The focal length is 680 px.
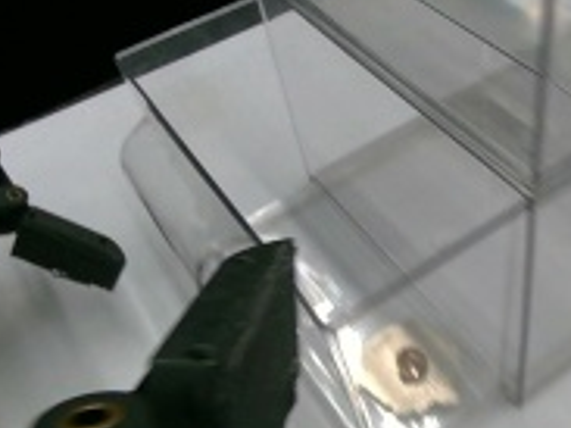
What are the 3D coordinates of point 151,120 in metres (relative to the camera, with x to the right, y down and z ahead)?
(-0.039, -0.028, 0.219)

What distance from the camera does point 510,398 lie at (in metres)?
0.233

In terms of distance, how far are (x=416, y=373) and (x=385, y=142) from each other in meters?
0.087

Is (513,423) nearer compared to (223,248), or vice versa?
(223,248)

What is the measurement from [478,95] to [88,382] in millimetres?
203

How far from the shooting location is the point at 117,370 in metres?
0.289

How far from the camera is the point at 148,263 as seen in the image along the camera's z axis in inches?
12.73

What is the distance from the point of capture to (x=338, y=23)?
21.5 cm

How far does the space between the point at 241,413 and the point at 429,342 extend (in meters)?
0.115

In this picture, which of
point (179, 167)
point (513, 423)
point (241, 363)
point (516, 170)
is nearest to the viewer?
point (241, 363)

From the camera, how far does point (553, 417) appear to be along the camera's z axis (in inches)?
8.95

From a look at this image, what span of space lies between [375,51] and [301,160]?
0.514ft

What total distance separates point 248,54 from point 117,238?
0.376 feet

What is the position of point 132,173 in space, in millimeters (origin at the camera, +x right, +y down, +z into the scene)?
(-44, -12, 217)

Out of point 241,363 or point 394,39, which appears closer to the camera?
point 241,363

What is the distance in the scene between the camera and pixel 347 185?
29.8cm

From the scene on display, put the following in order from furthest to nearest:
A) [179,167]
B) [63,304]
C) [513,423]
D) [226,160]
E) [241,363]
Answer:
1. [226,160]
2. [63,304]
3. [513,423]
4. [179,167]
5. [241,363]

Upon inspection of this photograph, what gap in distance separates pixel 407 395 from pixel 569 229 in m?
0.067

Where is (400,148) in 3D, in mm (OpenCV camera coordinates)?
(40, -23, 232)

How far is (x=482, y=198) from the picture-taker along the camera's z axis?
0.646 feet

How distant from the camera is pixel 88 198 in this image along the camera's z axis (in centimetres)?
36.3

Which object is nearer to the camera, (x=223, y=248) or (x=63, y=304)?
(x=223, y=248)

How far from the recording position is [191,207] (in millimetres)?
192
